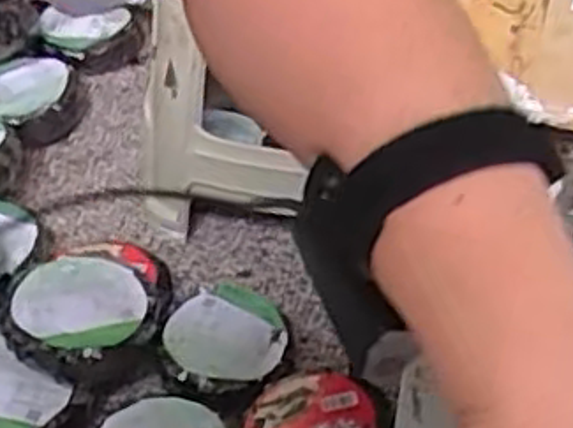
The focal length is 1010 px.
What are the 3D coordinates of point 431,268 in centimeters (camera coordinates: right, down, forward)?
(4.5, 1.7, 31.4)

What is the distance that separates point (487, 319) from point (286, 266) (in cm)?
110.3

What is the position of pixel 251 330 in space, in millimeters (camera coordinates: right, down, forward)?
(-43, 144, 1263)

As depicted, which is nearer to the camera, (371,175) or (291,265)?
(371,175)

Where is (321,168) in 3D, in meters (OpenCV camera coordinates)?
(0.012, -0.015, 0.342)

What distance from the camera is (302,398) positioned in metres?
1.110

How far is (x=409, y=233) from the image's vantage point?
0.317 m

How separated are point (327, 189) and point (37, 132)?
1270mm

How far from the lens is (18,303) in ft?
3.835

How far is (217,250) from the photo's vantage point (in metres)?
1.441

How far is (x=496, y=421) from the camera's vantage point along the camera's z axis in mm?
305

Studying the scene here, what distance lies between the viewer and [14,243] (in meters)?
1.365

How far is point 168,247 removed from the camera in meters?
1.433

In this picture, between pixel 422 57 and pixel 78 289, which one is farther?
pixel 78 289

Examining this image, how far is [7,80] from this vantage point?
1559 mm

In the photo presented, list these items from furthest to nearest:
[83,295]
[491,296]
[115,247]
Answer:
1. [115,247]
2. [83,295]
3. [491,296]

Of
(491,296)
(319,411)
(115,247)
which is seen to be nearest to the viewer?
(491,296)

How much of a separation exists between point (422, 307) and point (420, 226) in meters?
0.026

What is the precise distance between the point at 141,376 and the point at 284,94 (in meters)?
1.000

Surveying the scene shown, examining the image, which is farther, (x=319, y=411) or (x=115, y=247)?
(x=115, y=247)

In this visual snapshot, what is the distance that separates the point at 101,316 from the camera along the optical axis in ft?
3.958

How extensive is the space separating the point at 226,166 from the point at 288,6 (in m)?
1.015

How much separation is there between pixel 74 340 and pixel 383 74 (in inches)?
35.22
